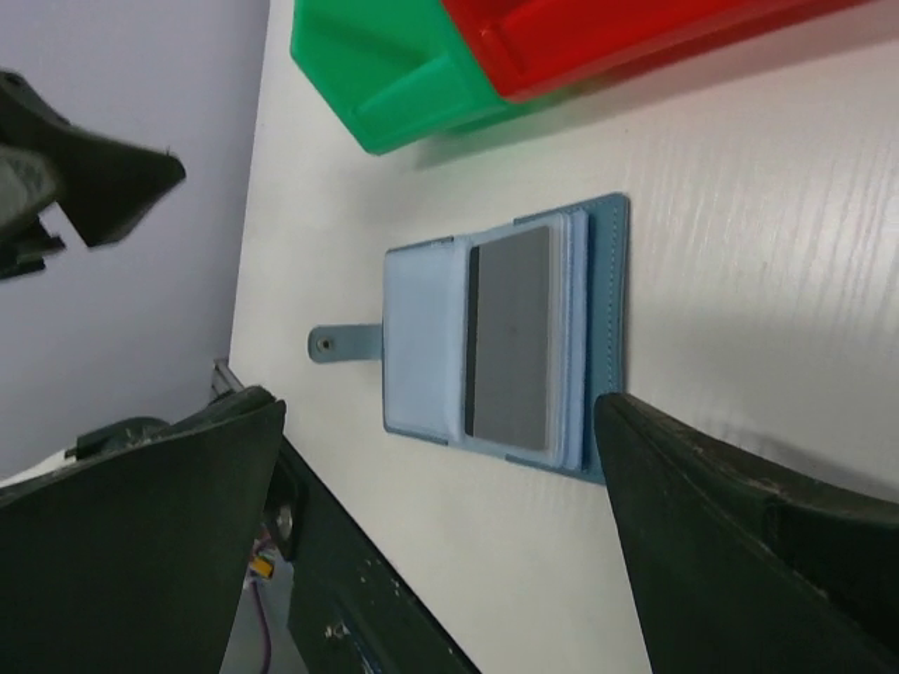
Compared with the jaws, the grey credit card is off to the right.
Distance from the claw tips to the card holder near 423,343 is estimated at 127 millimeters.
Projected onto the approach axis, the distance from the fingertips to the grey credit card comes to 59 millimeters.
